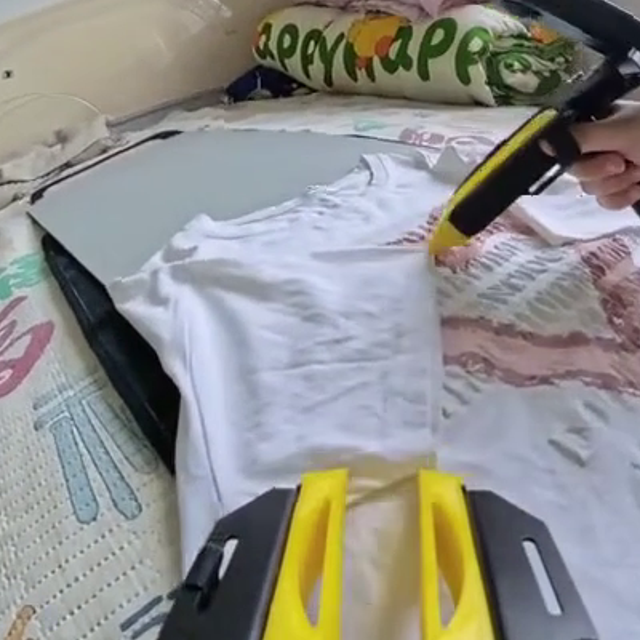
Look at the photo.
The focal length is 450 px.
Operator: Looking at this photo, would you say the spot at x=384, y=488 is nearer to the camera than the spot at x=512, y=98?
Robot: yes
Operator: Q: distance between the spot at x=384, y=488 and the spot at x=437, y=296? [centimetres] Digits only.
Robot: 22.6
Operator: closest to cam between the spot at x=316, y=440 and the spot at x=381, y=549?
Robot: spot at x=381, y=549
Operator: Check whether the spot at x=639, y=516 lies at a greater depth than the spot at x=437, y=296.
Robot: no
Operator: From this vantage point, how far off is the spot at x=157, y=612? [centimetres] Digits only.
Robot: 22.2
